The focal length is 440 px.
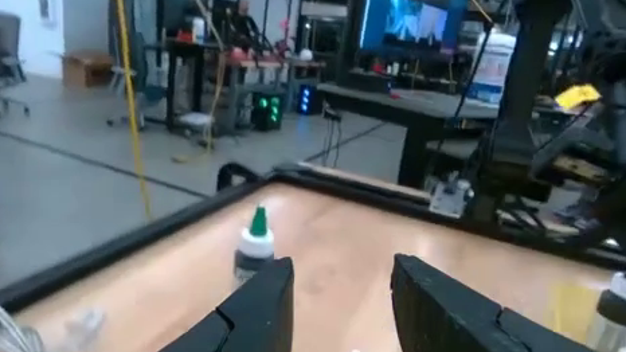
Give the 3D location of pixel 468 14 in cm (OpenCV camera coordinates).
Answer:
(58.8, -61.5, 168.6)

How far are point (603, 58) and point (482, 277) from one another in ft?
0.954

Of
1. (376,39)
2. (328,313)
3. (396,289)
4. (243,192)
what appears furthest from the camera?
(376,39)

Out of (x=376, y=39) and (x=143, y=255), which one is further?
(x=376, y=39)

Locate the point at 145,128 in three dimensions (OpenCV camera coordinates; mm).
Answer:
(-1698, -481, 4361)

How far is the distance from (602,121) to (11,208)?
269.3 centimetres

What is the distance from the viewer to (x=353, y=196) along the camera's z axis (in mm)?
778

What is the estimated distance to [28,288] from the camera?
366mm

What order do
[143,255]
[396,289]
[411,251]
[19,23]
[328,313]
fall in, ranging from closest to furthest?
[396,289] < [328,313] < [143,255] < [411,251] < [19,23]

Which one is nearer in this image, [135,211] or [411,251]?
[411,251]

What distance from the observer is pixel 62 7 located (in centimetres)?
491.5

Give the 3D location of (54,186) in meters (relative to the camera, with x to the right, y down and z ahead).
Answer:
(-1.640, 0.064, 2.684)

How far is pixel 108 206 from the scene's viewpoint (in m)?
2.529

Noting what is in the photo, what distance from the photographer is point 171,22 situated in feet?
13.247

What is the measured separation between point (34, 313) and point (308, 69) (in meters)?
4.836

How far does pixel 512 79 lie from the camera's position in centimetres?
67.0

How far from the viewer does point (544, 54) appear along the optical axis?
64.3 cm

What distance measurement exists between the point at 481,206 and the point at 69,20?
561.1 centimetres

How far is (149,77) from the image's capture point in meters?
4.702

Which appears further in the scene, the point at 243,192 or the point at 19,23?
the point at 19,23

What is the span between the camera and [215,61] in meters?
4.245

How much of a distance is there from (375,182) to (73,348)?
0.644 meters

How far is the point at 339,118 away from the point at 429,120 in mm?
367
